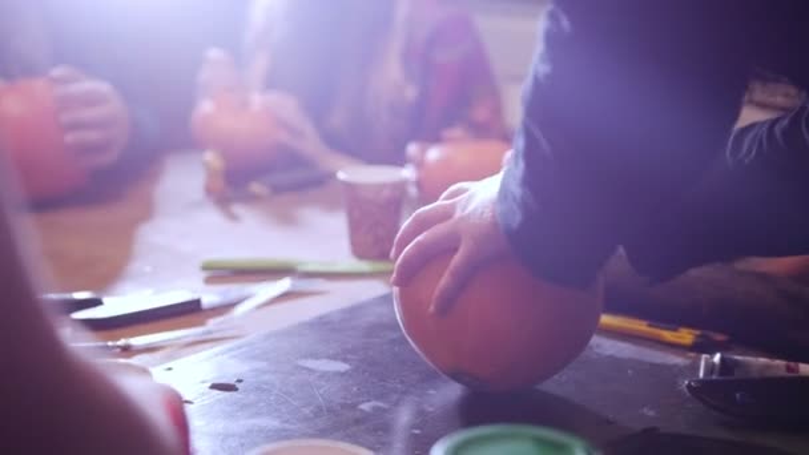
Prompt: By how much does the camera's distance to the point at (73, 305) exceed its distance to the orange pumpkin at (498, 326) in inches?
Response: My estimate is 8.8 inches.

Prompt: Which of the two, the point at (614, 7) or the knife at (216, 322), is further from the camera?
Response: The knife at (216, 322) is the more distant one.

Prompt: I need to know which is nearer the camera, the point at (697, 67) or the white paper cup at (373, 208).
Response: The point at (697, 67), by the look of it.

